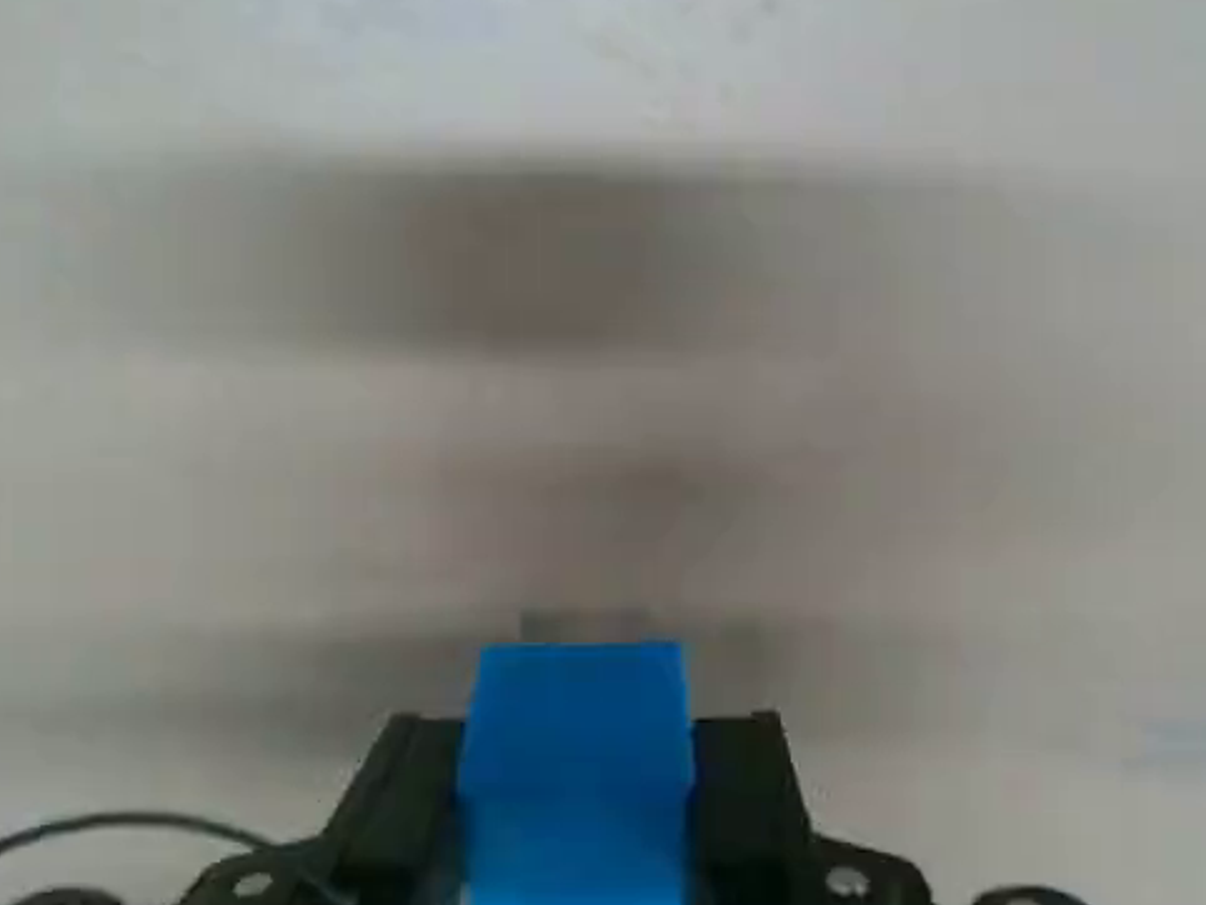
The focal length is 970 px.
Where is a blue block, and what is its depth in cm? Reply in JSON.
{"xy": [576, 773], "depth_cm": 12.2}
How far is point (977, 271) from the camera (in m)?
0.17
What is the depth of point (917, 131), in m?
0.16
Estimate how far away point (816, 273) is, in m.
0.17
